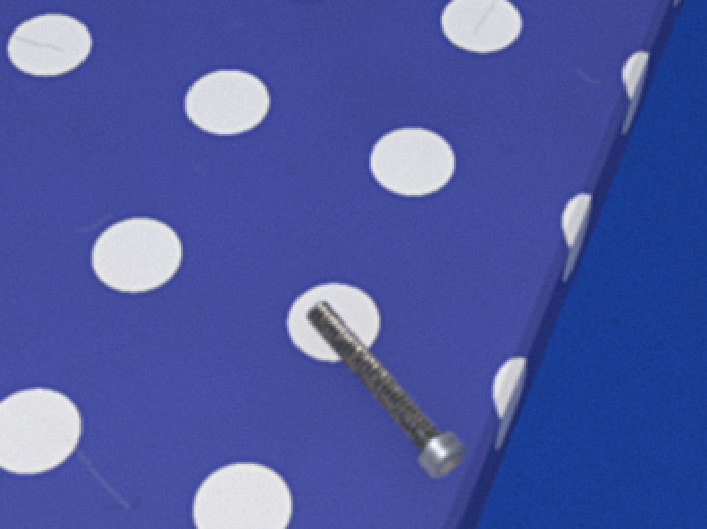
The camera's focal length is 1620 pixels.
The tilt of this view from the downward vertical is 34 deg.
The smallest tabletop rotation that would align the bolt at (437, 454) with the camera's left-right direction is 53 deg.
